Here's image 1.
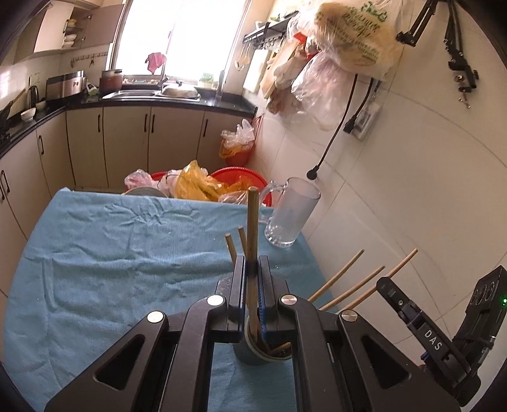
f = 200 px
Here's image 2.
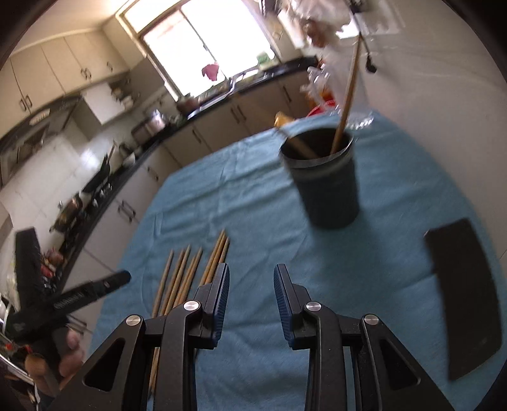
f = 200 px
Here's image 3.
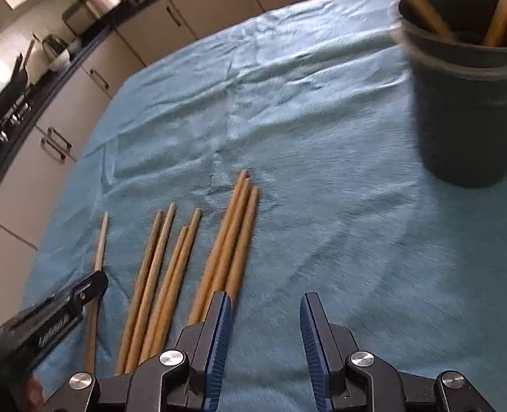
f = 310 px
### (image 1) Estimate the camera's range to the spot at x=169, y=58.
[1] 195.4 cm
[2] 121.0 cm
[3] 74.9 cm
[2] 121.0 cm

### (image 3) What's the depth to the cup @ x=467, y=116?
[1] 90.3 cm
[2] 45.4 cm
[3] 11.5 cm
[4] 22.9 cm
[3] 11.5 cm

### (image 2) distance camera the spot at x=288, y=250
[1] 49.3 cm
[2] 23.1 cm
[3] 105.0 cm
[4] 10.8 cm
[2] 23.1 cm

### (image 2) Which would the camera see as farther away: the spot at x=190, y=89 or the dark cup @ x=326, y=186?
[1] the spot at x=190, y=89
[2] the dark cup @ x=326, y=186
[1] the spot at x=190, y=89

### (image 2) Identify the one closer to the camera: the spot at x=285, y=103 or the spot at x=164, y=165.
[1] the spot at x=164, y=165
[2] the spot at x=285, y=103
[2] the spot at x=285, y=103

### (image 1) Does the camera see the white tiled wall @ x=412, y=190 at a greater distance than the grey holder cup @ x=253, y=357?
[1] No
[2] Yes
[2] Yes

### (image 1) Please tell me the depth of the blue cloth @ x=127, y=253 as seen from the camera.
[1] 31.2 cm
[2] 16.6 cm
[1] 31.2 cm

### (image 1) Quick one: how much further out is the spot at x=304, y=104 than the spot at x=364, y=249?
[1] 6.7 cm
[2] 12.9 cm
[1] 6.7 cm

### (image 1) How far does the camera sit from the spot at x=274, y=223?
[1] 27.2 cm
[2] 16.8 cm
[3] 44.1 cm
[3] 44.1 cm

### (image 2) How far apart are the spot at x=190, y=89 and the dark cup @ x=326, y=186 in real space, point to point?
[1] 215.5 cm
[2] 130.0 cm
[1] 215.5 cm

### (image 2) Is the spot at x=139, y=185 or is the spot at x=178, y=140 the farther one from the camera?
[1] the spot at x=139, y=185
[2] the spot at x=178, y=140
[2] the spot at x=178, y=140

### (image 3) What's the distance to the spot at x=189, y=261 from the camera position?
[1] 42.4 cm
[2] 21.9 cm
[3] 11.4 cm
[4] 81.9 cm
[2] 21.9 cm

